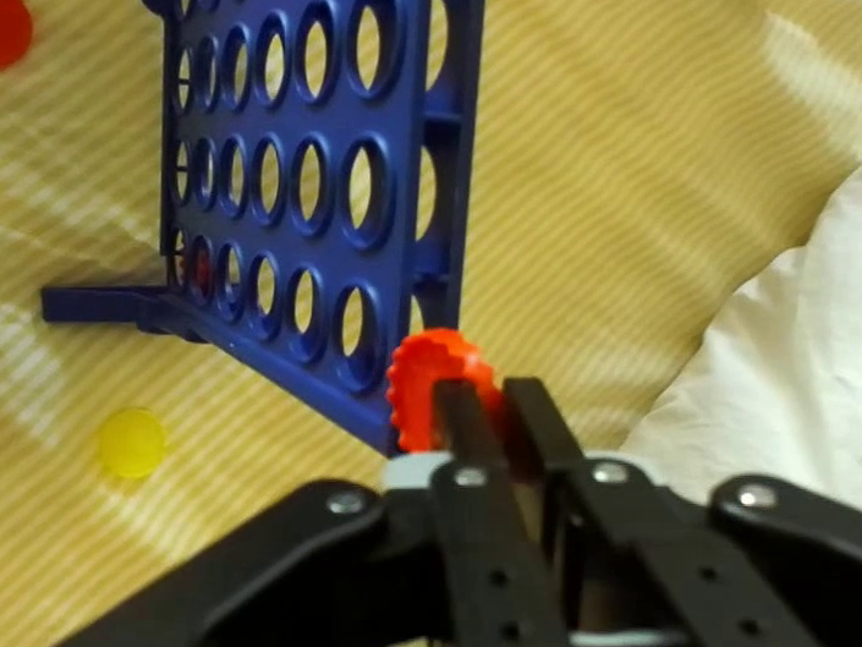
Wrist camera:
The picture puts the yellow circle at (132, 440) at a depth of 41.2 centimetres.
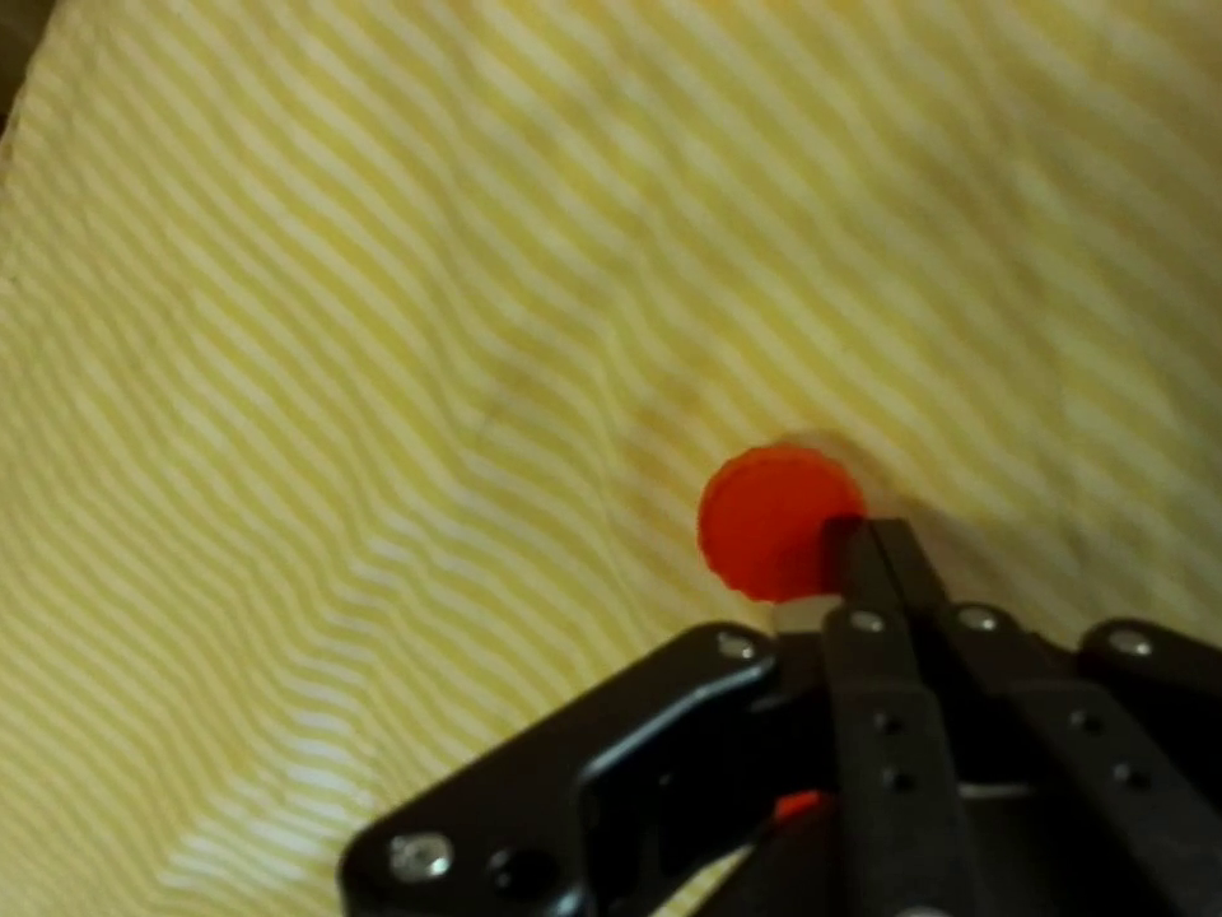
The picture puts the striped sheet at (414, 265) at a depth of 20.0 centimetres.
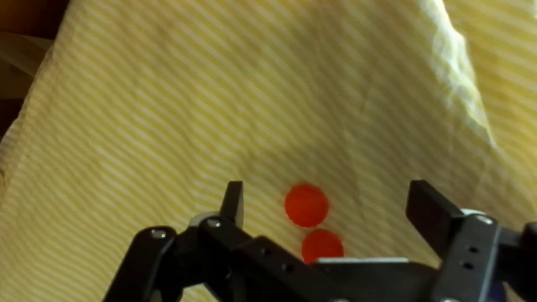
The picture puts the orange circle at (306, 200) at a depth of 22.1 centimetres.
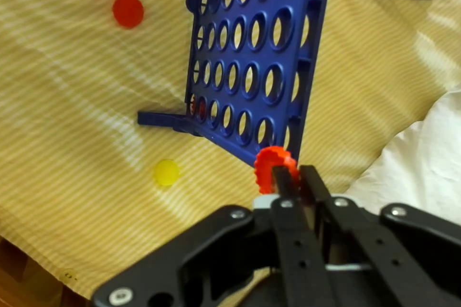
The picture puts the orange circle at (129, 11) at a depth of 37.6 centimetres.
